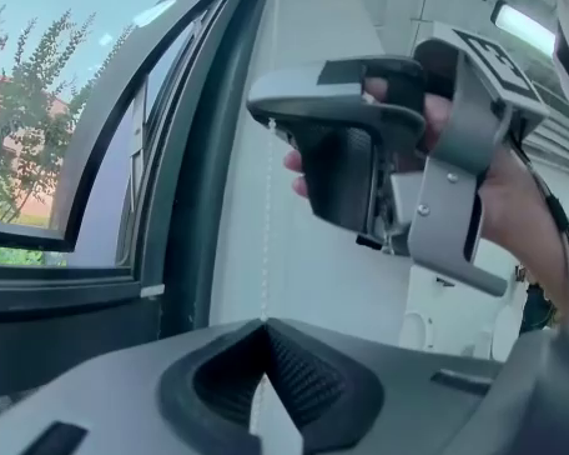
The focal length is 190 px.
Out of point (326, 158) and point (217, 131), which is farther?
point (217, 131)

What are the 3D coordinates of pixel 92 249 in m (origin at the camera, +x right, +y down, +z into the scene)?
(-0.334, 0.039, 0.232)

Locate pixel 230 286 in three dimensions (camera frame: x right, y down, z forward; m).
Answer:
(-0.067, 0.074, 0.221)

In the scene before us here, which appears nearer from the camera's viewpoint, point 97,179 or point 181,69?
point 181,69

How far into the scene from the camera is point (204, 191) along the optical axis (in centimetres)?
20.9

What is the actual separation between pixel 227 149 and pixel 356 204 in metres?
0.188

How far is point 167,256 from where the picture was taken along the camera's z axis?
0.202 m

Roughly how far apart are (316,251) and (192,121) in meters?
0.239

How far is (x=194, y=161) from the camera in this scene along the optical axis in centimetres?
21.5

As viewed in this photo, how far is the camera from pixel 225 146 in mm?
233

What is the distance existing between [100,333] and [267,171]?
260 millimetres

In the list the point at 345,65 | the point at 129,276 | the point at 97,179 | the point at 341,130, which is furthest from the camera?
the point at 97,179

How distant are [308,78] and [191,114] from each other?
17.5 cm

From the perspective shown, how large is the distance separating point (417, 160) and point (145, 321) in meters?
0.303

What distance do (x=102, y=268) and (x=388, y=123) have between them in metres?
0.261

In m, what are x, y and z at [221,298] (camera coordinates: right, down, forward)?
(-0.079, 0.090, 0.221)

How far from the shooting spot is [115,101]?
21.5cm

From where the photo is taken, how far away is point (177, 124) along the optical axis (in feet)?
0.604

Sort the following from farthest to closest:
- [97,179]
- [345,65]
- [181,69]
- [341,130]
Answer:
1. [97,179]
2. [181,69]
3. [341,130]
4. [345,65]

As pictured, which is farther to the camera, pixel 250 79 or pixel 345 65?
pixel 250 79

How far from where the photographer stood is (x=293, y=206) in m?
0.221

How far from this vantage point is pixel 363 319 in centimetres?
18.6

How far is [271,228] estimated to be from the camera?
22.3 cm
